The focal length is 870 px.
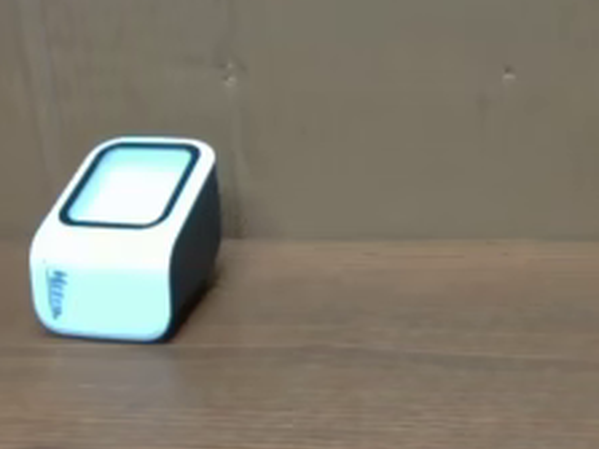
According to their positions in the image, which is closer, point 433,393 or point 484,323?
point 433,393

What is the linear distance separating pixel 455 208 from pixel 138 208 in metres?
0.230

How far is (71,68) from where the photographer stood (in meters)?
0.645

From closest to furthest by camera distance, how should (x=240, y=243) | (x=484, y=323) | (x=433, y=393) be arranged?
(x=433, y=393) → (x=484, y=323) → (x=240, y=243)

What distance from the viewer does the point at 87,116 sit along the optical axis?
65.7cm

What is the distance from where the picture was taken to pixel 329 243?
64.8cm

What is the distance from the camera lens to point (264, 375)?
480 millimetres

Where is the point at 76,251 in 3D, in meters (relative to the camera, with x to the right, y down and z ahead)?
(-0.127, 0.016, 0.516)

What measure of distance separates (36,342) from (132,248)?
0.090 meters

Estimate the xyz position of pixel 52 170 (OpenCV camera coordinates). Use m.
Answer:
(-0.185, -0.040, 0.678)

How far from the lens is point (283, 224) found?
66.0cm

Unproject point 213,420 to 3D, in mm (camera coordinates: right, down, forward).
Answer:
(-43, 100, 445)

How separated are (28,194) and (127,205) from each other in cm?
18.3

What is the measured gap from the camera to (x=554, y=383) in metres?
0.450

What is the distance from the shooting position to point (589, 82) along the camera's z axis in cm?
58.1

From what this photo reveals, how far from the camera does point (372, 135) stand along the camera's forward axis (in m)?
0.623

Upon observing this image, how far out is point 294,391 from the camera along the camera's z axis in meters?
0.463

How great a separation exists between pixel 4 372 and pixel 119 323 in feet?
0.226

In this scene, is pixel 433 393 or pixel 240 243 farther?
pixel 240 243

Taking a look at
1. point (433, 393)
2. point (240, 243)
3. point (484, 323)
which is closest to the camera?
point (433, 393)

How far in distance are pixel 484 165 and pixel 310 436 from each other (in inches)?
10.69

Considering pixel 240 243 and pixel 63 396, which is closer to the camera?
pixel 63 396

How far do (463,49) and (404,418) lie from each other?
0.892ft
